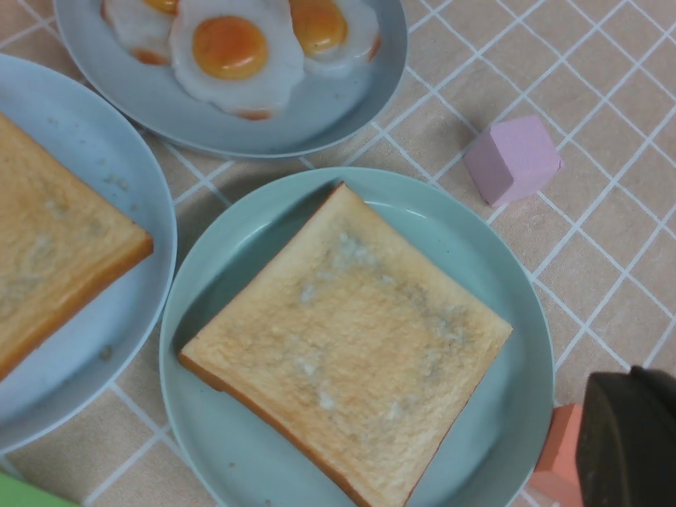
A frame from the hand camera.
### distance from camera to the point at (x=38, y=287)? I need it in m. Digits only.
0.273

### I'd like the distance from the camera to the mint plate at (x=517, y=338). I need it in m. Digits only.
0.325

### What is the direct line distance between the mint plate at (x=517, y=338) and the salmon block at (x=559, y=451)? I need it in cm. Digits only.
6.6

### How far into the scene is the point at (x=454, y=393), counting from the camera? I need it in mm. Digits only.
294

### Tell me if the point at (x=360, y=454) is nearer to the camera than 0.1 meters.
No

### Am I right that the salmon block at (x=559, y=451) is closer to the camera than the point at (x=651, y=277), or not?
Yes

